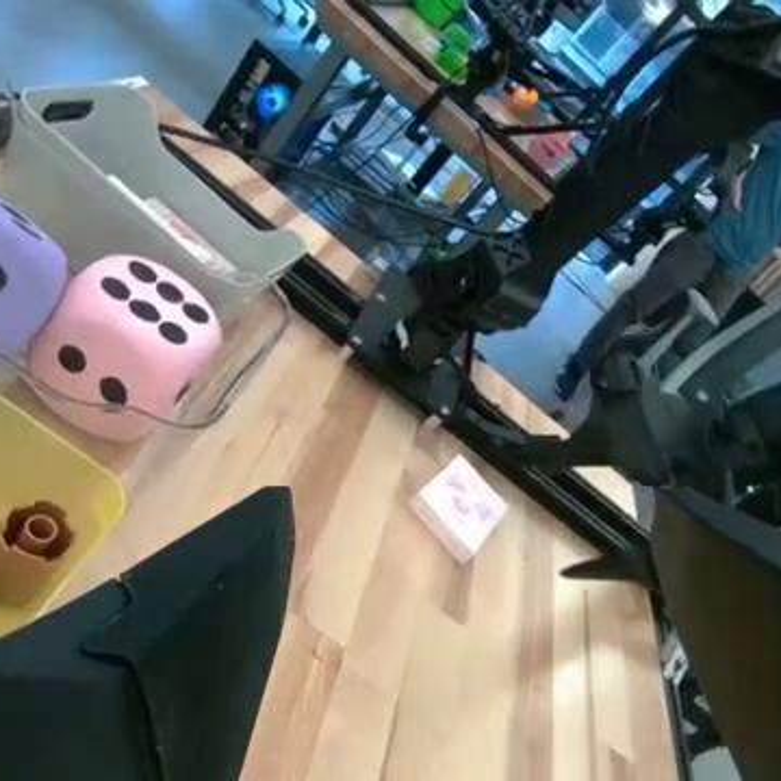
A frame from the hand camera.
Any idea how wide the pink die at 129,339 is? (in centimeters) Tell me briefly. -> A grasp on the pink die at 129,339 requires a jaw opening of about 7.8 centimeters.
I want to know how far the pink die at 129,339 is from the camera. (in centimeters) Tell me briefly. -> The distance between the lens and the pink die at 129,339 is 37.4 centimeters.
